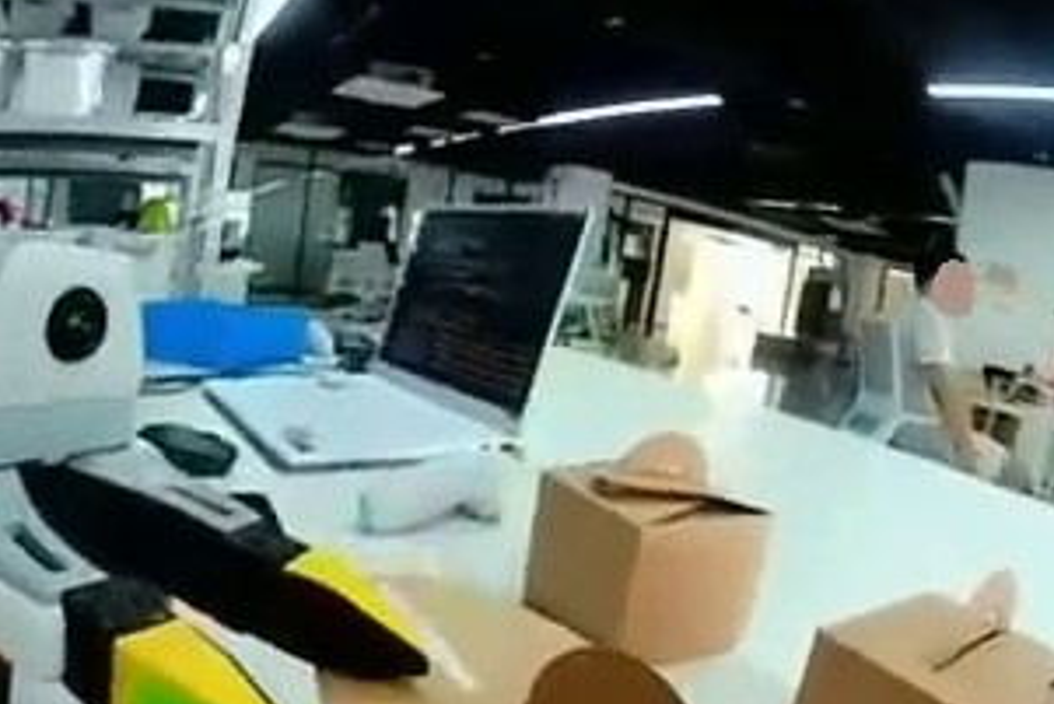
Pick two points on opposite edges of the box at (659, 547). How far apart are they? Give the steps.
Real size ≈ 12.8 cm
Endpoints: (533, 526), (761, 564)
Size in the image = √((761 − 533)² + (564 − 526)²) = 231 px
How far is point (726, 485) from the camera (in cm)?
77.1
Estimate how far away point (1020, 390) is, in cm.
318.2
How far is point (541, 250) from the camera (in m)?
0.755
